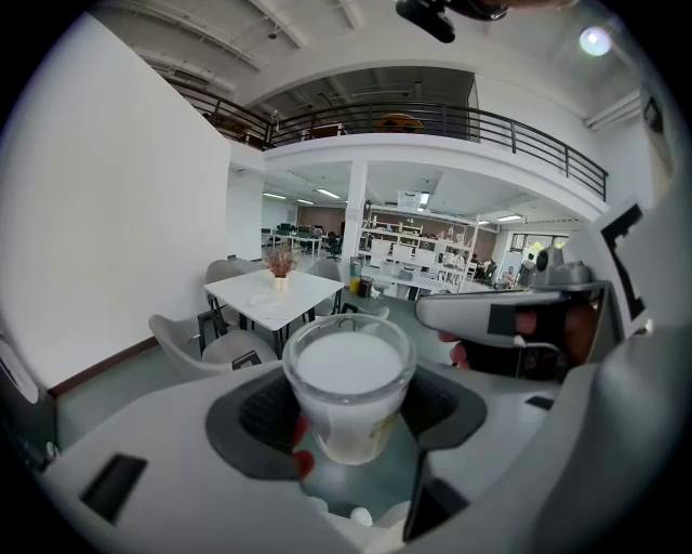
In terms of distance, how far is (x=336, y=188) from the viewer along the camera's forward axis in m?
4.65

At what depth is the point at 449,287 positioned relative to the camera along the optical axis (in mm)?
2640

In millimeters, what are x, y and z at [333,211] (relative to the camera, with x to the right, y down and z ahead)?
(-422, -2088, 5058)

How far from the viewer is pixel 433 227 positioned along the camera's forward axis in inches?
190.75

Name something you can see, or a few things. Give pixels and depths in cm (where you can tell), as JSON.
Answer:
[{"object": "dish", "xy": [263, 299], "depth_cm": 80.8}, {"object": "white table", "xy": [292, 303], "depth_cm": 81.8}, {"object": "clear glass cup", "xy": [348, 384]}]

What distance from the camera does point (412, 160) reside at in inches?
83.08

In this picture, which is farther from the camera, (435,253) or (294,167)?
(294,167)

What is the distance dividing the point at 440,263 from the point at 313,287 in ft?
8.17

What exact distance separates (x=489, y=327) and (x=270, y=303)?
0.85 meters

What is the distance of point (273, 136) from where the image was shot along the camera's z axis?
3.06 meters

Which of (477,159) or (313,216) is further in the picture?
(313,216)

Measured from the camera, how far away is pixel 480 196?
2.69 metres

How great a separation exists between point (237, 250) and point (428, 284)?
16.302 feet

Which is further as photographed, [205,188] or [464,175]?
[464,175]

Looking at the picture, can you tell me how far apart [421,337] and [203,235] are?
278.2cm

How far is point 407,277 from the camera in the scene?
280.7cm

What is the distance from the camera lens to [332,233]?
5.25 metres

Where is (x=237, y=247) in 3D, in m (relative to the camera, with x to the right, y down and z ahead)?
(-3.187, -0.841, 4.211)
